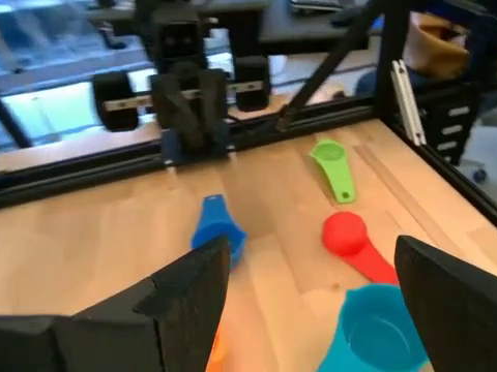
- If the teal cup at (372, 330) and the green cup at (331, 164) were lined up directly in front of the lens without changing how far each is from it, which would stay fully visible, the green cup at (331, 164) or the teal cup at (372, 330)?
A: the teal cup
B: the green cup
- A: the teal cup
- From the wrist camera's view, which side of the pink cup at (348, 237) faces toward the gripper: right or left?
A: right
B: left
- B: left
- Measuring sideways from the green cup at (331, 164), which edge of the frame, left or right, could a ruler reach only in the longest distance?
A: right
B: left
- B: left
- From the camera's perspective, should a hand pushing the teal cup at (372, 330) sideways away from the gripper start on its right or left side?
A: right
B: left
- B: left
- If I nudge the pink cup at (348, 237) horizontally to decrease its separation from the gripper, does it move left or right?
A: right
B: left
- B: left
